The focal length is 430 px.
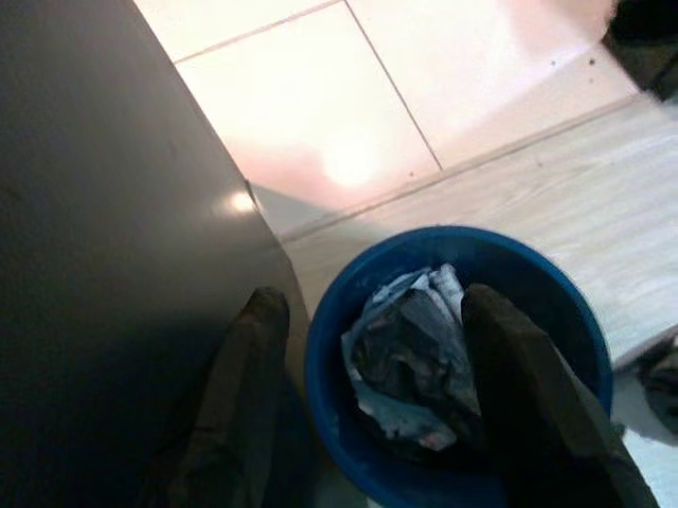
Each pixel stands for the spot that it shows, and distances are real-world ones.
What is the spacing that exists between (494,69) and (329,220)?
470 millimetres

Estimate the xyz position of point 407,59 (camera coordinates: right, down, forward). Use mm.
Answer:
(138, -416, 916)

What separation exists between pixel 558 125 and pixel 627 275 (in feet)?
1.014

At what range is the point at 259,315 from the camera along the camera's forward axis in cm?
8.9

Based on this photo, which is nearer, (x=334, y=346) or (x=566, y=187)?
(x=334, y=346)

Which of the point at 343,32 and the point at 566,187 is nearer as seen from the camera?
the point at 566,187

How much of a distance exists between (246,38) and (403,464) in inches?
36.08

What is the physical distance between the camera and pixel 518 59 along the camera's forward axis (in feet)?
2.914

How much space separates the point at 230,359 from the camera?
0.075m

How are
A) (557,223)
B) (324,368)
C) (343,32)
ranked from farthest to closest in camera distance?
1. (343,32)
2. (557,223)
3. (324,368)

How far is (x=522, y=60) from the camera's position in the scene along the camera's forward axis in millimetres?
887

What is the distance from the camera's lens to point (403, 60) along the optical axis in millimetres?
916

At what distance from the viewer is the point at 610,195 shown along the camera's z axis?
75.5 cm

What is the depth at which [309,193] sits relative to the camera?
831 mm

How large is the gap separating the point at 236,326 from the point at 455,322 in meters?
0.464

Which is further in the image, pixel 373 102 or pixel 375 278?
pixel 373 102

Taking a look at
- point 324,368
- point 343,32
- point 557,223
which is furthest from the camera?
point 343,32

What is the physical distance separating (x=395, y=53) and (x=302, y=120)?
25.5cm

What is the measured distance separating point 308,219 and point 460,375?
1.408ft

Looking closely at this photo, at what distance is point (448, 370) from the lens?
1.635ft

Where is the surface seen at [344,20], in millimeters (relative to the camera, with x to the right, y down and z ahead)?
(5, -528, 967)

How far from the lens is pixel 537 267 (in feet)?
1.508

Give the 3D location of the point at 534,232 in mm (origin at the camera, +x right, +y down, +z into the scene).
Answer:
(333, -38, 748)
